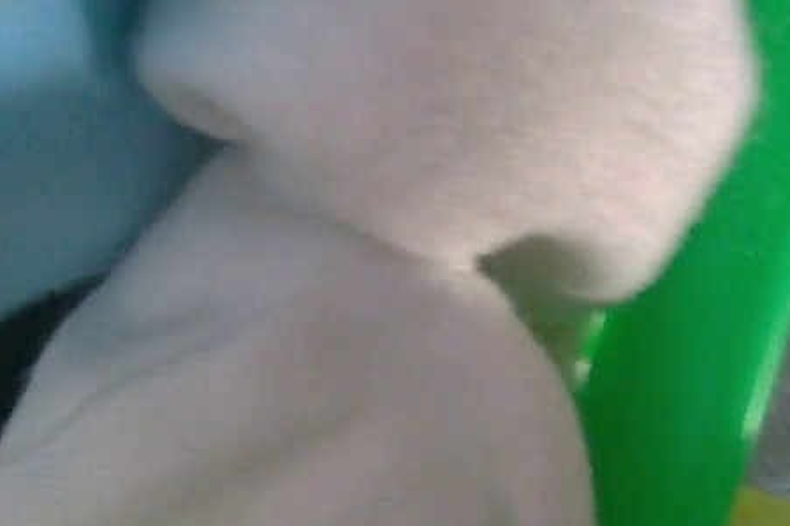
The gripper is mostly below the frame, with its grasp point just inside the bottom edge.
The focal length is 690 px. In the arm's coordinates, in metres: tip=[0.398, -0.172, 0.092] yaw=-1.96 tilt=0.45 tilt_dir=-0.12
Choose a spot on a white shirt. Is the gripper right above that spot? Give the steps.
White shirt: pixel (435, 58)
Going straight down, the gripper lands at: (505, 509)
Offset right in the image ≈ -0.003 m
Offset up in the image ≈ 0.056 m
Image right, in the arm's axes = (cos(yaw), sin(yaw)) = (cos(-1.96), sin(-1.96)) = (-0.379, -0.925)
Image up, in the arm's axes = (-sin(yaw), cos(yaw)) = (0.925, -0.379)
Move = offset right × image right + offset up × image up = -0.003 × (-0.379, -0.925) + 0.056 × (0.925, -0.379) = (0.053, -0.018) m
Target = tip + move = (0.398, -0.172) + (0.053, -0.018) = (0.451, -0.190) m
Length of the move = √(0.053² + (-0.018)²) = 0.056 m
Lined up (within 0.02 m)? 0.056 ≥ 0.02, so no
